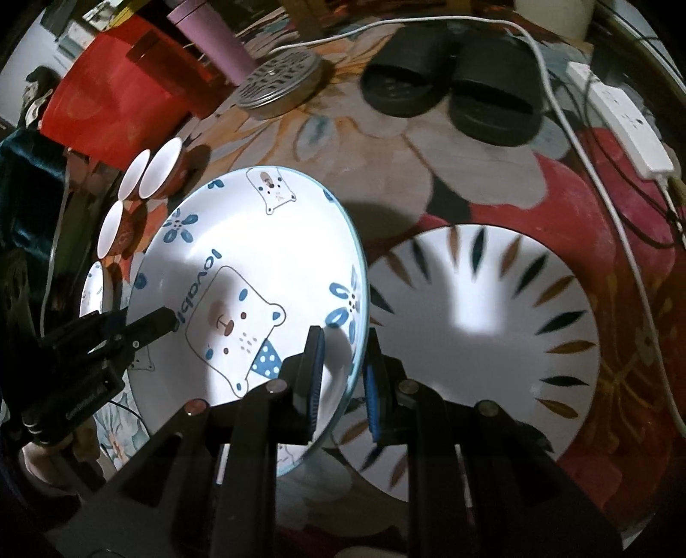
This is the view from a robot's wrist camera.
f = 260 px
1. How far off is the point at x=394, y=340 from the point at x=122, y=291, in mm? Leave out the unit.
459
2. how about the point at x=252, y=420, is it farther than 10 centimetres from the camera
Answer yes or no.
No.
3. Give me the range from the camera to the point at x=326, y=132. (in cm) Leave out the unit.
26.3
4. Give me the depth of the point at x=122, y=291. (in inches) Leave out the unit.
13.9
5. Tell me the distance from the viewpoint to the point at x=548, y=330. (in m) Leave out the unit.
0.140
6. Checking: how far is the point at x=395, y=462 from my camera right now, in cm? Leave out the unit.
14.4
